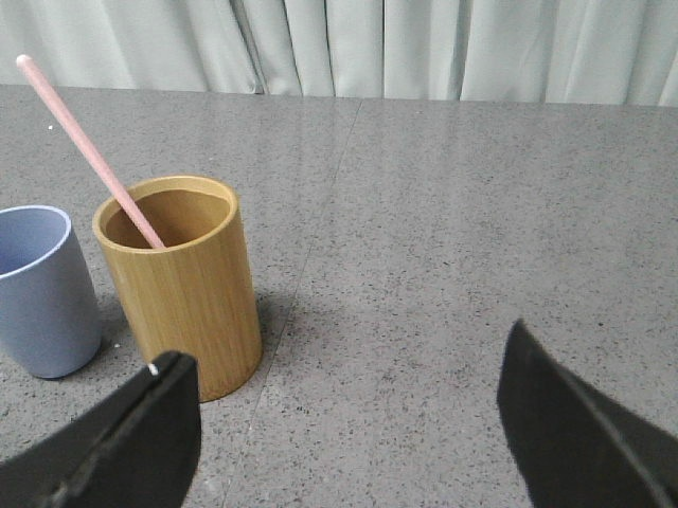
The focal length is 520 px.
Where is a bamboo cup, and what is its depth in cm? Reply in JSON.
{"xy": [186, 282], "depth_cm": 29.5}
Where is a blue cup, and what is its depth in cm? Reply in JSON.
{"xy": [38, 291], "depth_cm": 31.8}
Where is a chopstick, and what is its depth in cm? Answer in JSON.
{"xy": [90, 151], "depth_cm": 30.2}
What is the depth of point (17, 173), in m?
0.618
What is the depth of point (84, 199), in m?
0.566
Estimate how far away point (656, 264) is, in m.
0.448
